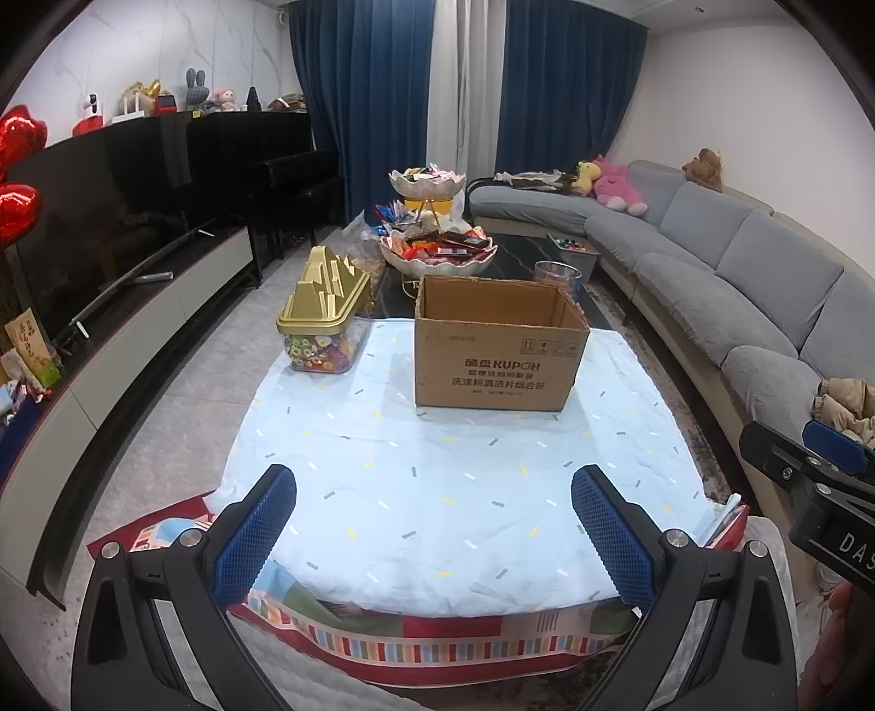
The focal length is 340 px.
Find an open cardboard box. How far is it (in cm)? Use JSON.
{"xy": [495, 356], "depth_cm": 44.0}
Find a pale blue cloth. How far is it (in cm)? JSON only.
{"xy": [438, 465], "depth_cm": 43.0}
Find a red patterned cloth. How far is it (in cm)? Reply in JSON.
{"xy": [438, 640], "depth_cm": 34.3}
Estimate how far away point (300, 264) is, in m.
2.040
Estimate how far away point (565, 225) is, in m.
1.892
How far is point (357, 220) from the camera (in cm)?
76.2
